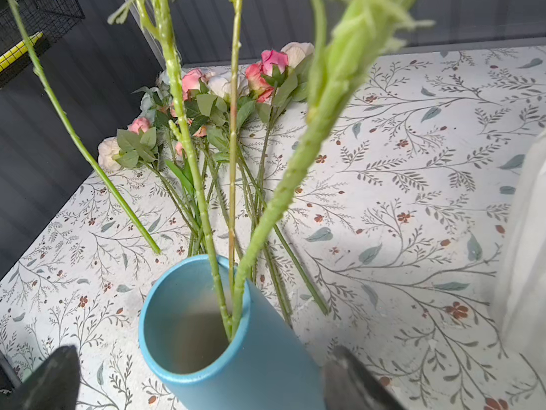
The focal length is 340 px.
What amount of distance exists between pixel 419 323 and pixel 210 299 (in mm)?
232

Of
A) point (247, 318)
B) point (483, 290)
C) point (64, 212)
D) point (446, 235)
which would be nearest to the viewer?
point (247, 318)

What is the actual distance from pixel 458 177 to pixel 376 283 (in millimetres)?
160

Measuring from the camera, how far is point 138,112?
2.818 ft

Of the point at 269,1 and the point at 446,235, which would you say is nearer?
the point at 446,235

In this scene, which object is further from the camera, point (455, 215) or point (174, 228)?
point (174, 228)

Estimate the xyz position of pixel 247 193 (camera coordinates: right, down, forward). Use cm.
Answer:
(-4.4, -1.8, 52.3)

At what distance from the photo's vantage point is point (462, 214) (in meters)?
0.422

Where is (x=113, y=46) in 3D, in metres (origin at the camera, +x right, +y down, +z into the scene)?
(-0.402, -0.374, 0.756)

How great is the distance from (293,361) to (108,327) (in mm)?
341

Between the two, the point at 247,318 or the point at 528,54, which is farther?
the point at 528,54

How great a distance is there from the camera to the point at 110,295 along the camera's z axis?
49.0 centimetres

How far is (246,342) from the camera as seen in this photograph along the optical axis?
0.180 meters

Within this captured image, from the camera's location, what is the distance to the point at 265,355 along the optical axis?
19.7 cm

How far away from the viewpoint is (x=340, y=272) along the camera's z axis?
42.0 centimetres

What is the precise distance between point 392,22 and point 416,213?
1.233 feet

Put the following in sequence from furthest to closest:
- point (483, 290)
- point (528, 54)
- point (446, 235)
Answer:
1. point (528, 54)
2. point (446, 235)
3. point (483, 290)

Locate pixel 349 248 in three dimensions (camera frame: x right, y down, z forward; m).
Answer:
(0.084, 0.047, 0.434)

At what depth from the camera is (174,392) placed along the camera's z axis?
184 millimetres

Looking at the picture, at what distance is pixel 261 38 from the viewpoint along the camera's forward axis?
750mm

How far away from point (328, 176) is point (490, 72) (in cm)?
26.1

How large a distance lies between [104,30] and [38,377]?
0.865 meters

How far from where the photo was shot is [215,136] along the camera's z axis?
1.846 ft
